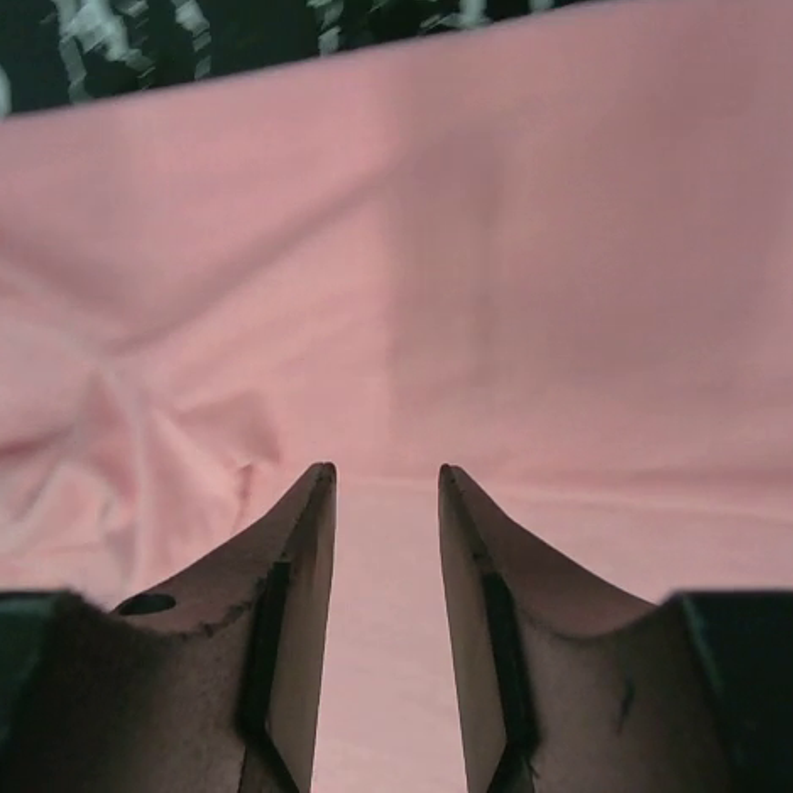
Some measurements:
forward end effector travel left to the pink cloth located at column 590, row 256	5 cm
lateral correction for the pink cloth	right
